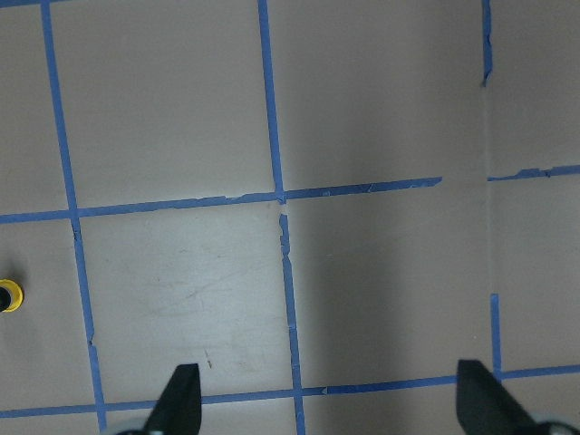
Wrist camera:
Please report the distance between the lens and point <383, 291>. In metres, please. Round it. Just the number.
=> 0.49
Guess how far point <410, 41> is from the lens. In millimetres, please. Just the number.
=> 464
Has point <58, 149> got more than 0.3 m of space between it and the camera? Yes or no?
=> yes
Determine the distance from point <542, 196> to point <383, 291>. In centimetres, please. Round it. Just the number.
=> 21
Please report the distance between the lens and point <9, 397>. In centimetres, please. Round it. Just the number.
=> 51
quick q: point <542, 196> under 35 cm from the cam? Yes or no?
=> no
